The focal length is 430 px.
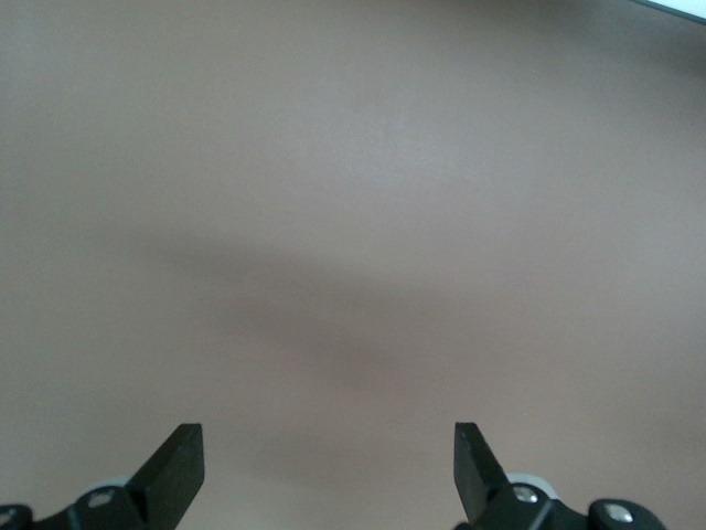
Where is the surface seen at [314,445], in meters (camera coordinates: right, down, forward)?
(-0.057, 0.240, 0.584)

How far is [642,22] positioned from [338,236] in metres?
0.444

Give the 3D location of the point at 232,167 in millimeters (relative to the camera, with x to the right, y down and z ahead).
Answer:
(-152, -125, 522)

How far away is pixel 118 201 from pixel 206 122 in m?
0.148

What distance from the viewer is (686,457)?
0.600 meters

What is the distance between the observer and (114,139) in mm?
514

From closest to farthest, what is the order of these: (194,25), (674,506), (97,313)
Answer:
1. (194,25)
2. (97,313)
3. (674,506)

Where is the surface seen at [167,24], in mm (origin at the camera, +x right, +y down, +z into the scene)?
(-221, -286, 495)

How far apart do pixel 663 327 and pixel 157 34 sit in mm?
739

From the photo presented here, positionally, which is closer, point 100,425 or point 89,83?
point 89,83

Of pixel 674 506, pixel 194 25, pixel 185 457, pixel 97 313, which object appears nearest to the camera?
pixel 185 457

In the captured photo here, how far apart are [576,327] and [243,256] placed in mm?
446

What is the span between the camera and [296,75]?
0.507 metres

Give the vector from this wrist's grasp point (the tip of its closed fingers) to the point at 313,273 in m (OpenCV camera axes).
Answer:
(-0.044, -0.058, 0.381)

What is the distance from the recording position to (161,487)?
0.120 metres

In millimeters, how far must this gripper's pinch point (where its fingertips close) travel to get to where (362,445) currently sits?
458

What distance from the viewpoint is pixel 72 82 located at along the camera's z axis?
0.503m

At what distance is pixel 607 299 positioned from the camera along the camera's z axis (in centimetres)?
56.0

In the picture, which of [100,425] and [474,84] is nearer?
[474,84]

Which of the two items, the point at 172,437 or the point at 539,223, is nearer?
the point at 172,437

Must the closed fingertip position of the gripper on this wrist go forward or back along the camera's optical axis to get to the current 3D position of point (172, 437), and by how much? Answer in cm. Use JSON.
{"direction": "back", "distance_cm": 2.6}

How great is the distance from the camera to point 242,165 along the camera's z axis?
1.713 feet

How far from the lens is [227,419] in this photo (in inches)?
22.61

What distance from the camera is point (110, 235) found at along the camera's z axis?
0.532 m

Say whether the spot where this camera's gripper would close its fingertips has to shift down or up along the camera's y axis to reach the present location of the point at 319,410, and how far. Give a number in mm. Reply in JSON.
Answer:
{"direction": "down", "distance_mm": 127}

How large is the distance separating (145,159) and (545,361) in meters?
0.576

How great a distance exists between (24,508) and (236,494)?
561 millimetres
